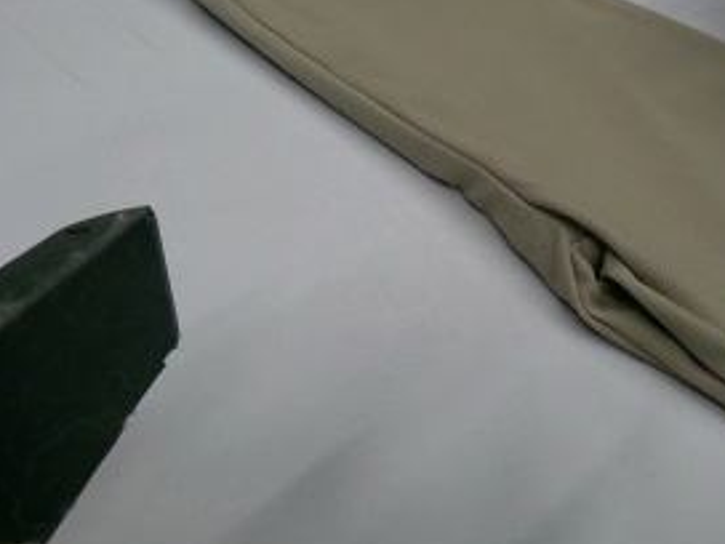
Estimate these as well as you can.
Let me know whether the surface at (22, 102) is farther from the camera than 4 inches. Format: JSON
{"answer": true}

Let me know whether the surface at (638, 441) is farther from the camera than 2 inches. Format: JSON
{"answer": true}

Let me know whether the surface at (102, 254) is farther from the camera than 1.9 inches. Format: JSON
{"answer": true}

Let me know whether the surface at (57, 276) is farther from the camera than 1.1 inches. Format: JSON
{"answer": true}

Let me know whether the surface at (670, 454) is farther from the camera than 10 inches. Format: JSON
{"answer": false}

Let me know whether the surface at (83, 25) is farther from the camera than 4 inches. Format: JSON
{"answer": true}

